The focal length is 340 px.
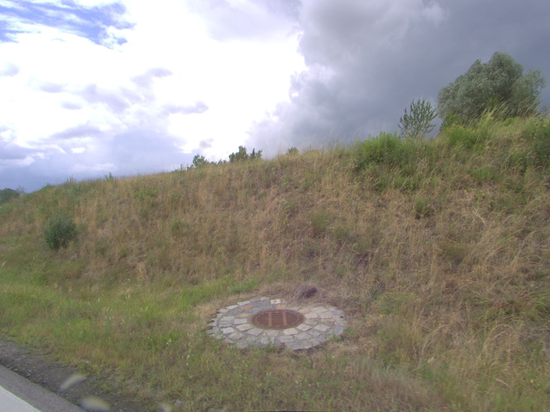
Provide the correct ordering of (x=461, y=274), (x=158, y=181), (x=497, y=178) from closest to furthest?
(x=461, y=274) < (x=497, y=178) < (x=158, y=181)

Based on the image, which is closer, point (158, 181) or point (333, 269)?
point (333, 269)

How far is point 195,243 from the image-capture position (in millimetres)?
8957

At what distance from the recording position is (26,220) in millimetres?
17229

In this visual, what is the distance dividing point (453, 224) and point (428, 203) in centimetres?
81

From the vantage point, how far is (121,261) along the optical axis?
9.67 m

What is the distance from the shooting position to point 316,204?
838 centimetres

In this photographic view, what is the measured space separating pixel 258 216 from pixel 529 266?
5961 millimetres

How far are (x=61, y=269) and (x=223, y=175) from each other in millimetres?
5559

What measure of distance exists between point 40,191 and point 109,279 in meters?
19.3

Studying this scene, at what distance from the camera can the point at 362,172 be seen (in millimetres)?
8939

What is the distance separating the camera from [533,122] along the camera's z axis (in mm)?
7856

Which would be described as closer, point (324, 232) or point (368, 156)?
point (324, 232)

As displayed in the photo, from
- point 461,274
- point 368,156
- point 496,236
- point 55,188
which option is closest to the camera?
point 461,274

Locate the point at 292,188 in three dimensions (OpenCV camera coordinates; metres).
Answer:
(0.53, -0.49, 9.89)

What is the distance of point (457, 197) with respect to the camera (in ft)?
22.9

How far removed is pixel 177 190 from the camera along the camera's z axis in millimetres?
12054

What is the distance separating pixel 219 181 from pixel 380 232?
6.72 m

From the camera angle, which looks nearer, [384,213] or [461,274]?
[461,274]

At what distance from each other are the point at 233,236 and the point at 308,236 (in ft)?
6.78

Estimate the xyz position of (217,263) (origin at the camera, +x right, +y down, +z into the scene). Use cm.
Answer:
(-134, 128, 788)

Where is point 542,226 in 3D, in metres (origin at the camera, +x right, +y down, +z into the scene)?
(4.59, 0.34, 5.62)

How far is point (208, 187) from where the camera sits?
1186cm
